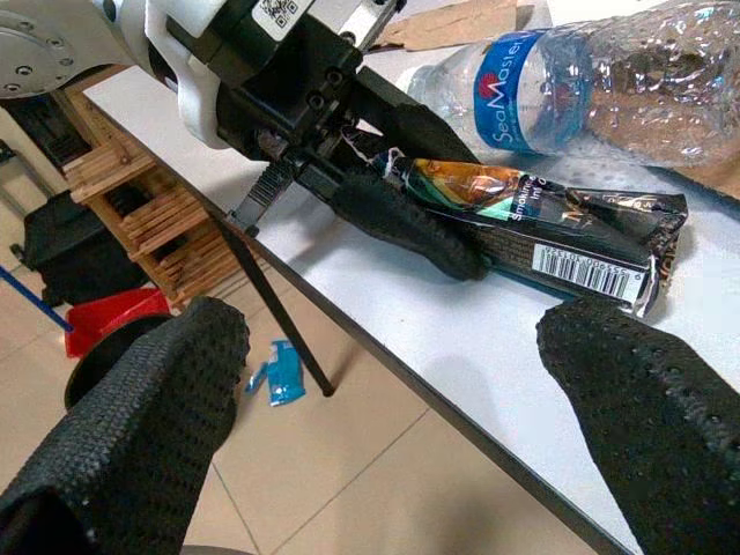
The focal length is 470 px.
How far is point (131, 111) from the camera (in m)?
0.431
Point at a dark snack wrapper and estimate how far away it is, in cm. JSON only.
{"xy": [582, 242], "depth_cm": 14.6}
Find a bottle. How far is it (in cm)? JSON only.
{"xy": [641, 87], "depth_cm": 15.2}
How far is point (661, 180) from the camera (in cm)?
17.6
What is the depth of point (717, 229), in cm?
15.3
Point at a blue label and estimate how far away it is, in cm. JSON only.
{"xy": [497, 81], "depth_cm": 18.1}
